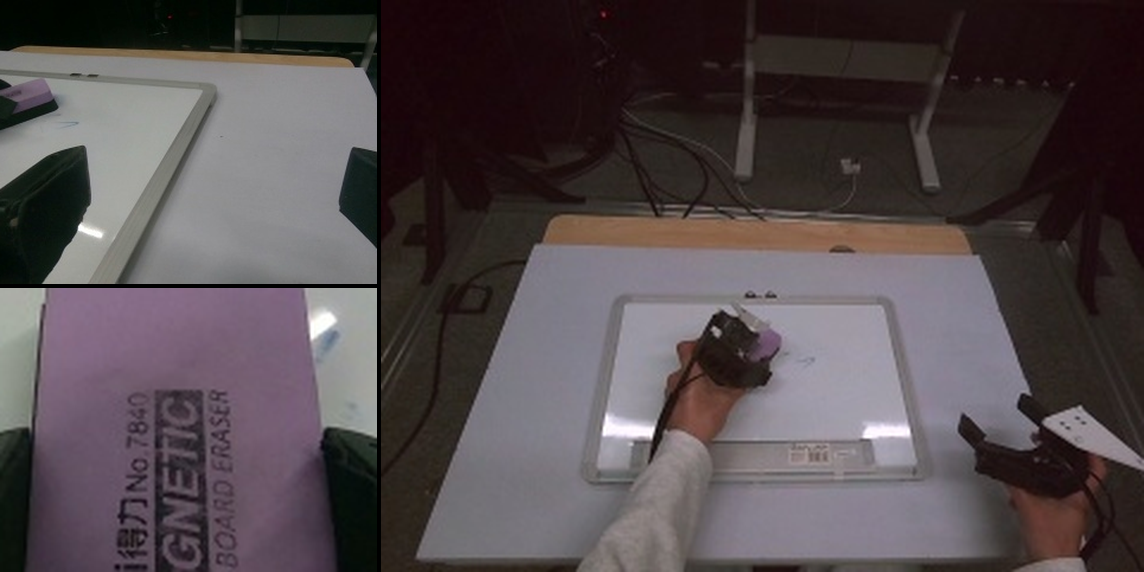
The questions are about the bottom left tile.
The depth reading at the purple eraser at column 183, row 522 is 85 millimeters.
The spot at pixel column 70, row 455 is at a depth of 89 millimeters.
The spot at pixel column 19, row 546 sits 81 millimeters from the camera.
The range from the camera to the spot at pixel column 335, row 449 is 90 millimeters.
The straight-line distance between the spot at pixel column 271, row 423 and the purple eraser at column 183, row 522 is 22 millimeters.
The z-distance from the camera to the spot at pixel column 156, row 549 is 83 millimeters.
